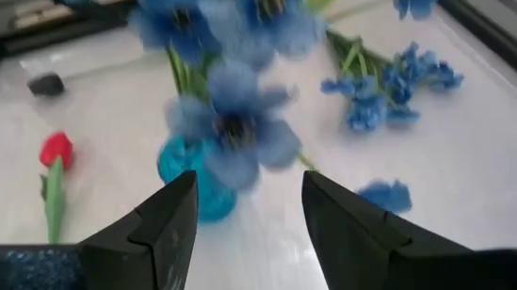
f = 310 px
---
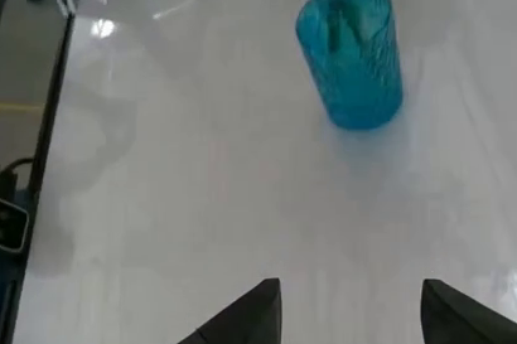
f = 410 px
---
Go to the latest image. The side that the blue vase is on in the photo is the right.
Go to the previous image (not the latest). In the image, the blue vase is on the left.
